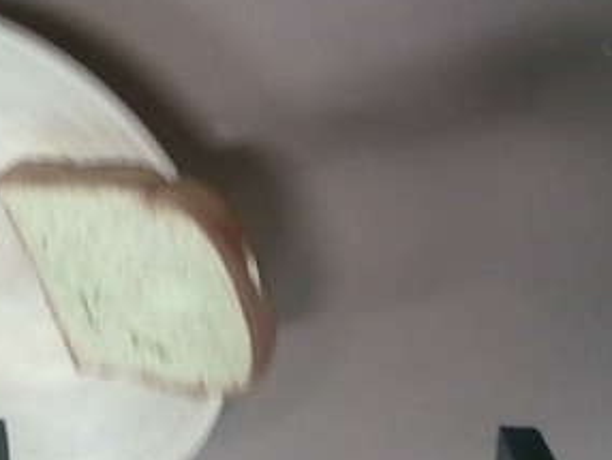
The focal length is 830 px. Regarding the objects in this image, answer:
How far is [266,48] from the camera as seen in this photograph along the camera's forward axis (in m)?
0.361

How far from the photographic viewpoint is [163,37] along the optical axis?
1.223 feet

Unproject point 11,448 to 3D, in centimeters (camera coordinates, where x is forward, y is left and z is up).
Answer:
(50.4, 17.3, -12.7)

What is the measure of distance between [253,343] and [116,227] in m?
0.080

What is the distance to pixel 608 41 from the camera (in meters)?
0.319

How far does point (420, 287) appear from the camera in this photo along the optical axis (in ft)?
1.317

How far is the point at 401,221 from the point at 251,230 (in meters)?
0.077

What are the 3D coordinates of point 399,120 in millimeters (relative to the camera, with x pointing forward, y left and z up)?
(361, -41, 48)

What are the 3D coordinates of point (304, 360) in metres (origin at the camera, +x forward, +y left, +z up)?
(0.445, 0.001, -0.068)

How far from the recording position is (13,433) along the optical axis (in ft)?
1.648

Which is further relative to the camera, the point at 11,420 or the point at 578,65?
the point at 11,420

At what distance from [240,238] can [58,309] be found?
132 millimetres

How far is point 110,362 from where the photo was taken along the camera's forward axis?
432 millimetres

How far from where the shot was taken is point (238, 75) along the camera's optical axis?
37.2 cm

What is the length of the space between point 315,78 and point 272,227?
84 mm

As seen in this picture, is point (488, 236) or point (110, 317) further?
point (110, 317)

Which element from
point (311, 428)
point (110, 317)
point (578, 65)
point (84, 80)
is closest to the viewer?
point (578, 65)

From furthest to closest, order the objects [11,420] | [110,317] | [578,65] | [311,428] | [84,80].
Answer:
[11,420], [311,428], [110,317], [84,80], [578,65]

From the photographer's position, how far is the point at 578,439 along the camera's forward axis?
1.377 ft

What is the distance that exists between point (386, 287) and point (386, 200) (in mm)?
48

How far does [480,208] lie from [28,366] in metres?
0.279

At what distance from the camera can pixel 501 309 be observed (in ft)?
1.295

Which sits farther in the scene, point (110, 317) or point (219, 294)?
point (110, 317)
